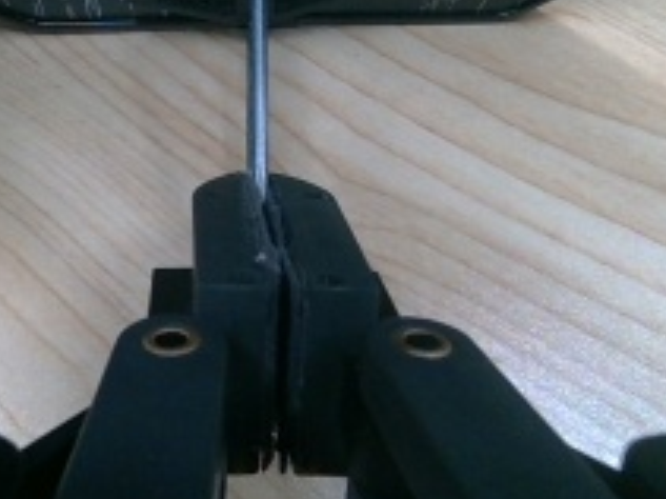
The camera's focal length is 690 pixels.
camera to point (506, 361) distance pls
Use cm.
11.3 cm

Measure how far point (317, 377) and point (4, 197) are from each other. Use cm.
7.1 cm

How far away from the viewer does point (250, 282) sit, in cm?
7.4 cm

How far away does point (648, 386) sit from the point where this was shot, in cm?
11.5 cm

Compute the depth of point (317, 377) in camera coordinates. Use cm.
7.4 cm

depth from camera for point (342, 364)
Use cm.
7.4 cm

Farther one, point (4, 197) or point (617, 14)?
point (617, 14)

